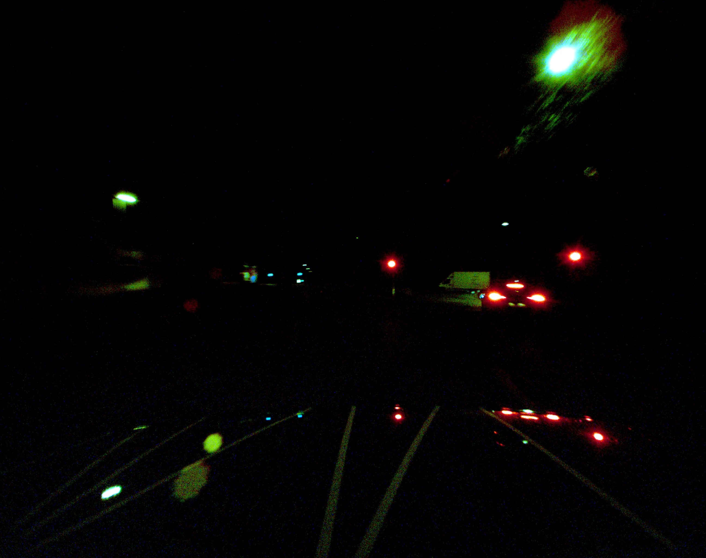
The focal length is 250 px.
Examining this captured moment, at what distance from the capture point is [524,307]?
8234mm

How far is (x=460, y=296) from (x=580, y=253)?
45.3 metres

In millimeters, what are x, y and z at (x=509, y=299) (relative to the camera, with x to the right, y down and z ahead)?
(5289, 611, 8456)

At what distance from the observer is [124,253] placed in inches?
598

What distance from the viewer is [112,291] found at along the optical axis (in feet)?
44.5

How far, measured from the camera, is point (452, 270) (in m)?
47.4

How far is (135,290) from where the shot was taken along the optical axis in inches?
639

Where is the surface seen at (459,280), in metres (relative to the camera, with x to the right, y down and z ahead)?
(14.26, -0.19, 33.78)

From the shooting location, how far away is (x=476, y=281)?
3258cm

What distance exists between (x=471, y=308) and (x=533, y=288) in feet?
104

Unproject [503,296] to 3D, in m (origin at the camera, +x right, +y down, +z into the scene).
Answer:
(5.32, 0.54, 8.87)

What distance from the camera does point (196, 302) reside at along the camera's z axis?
1577 cm

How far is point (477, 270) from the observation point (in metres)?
45.4

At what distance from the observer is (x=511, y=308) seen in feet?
27.4
